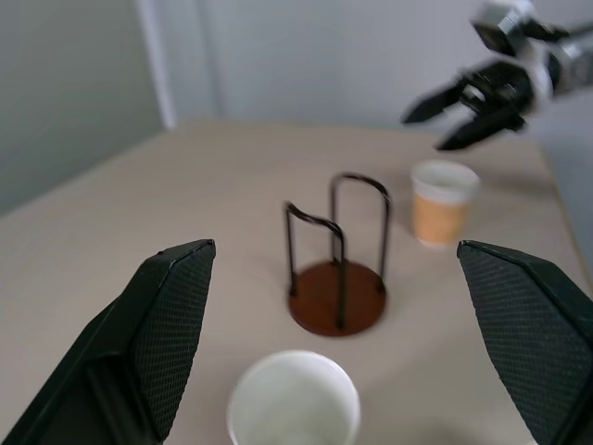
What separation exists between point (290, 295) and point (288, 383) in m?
0.147

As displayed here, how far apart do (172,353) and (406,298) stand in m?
0.329

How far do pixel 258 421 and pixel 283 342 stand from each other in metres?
0.110

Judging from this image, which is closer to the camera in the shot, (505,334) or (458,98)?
(505,334)

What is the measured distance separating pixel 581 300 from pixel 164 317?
0.078 m

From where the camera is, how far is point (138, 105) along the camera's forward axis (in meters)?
0.904

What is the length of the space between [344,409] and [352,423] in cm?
2.0

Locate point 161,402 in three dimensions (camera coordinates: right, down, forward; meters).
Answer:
(-0.026, 0.034, 0.069)

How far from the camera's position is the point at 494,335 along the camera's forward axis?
0.280 feet

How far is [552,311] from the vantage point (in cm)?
6.6

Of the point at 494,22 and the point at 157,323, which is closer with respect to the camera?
the point at 157,323

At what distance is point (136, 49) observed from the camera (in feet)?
2.871

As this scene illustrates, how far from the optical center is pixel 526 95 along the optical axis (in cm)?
33.3

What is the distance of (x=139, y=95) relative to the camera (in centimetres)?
90.2

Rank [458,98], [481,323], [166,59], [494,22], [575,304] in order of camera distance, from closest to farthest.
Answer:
[575,304] < [481,323] < [494,22] < [458,98] < [166,59]

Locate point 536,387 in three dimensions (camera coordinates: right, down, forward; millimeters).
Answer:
(47, 32, 71)

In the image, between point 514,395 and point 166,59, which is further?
point 166,59

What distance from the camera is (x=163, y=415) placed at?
69 mm

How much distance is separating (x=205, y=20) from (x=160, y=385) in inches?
41.01

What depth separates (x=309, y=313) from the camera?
360mm

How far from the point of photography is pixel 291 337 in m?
0.344

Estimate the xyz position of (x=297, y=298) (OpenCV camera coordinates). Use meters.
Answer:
(0.001, 0.076, 0.376)

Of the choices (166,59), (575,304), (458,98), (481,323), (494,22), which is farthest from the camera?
(166,59)
